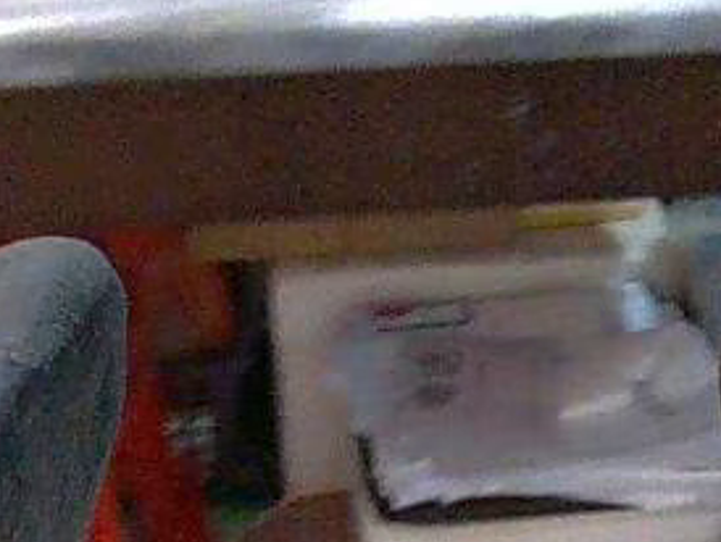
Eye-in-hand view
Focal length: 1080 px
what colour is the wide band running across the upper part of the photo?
dark brown
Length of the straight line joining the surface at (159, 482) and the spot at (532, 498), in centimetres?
Roughly 32.3 centimeters.
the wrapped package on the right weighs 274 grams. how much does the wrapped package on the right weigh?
it weighs 274 grams.
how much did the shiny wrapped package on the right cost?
i can't tell its price from the photo.
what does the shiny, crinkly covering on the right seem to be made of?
it looks like thin plastic.
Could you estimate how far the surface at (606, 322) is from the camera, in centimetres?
Roughly 92.9 centimeters.
